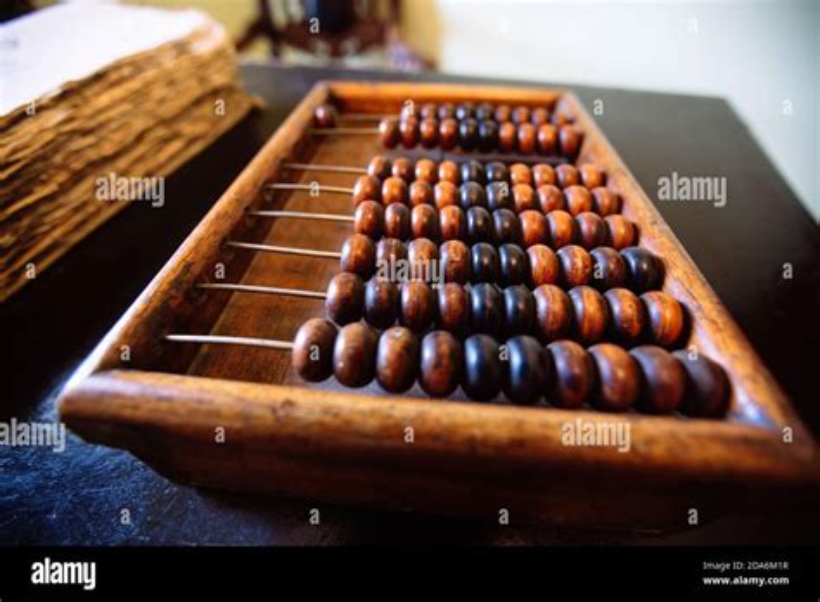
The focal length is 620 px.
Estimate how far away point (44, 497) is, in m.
0.21
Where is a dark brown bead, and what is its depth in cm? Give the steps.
Position in the image: (440, 364)
Endpoints: (438, 397), (442, 331)
Apparent size = sqrt((442 - 438)^2 + (397 - 331)^2) = 66 px
True size ≈ 2.1 cm
Distance = focal length * true size / apparent size = 620 * 2.1 / 66 = 19.7 cm
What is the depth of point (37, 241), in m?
0.29
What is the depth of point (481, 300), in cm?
22.4
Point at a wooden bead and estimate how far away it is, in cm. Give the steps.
Position in the image: (615, 377)
Endpoints: (608, 343), (620, 410)
Apparent size = sqrt((620 - 608)^2 + (410 - 343)^2) = 68 px
True size ≈ 2.2 cm
Distance = focal length * true size / apparent size = 620 * 2.2 / 68 = 20.1 cm
